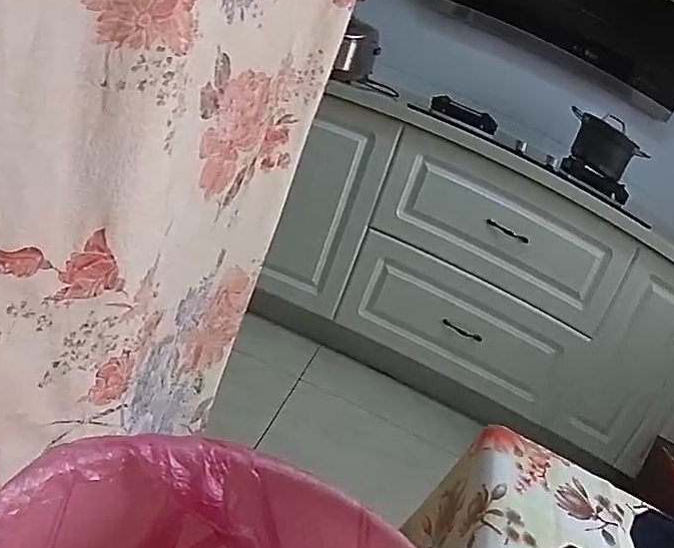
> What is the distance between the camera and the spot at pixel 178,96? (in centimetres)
Somewhere near 33.0 centimetres.
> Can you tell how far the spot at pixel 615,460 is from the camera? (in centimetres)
The spot at pixel 615,460 sits about 181.8 centimetres away.
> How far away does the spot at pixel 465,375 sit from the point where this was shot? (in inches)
It's about 73.6 inches away.
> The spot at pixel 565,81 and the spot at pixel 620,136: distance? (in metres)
Close to 0.365 metres.
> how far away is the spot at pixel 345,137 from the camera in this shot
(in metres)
It's 1.759 metres away.
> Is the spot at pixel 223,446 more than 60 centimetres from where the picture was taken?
nope
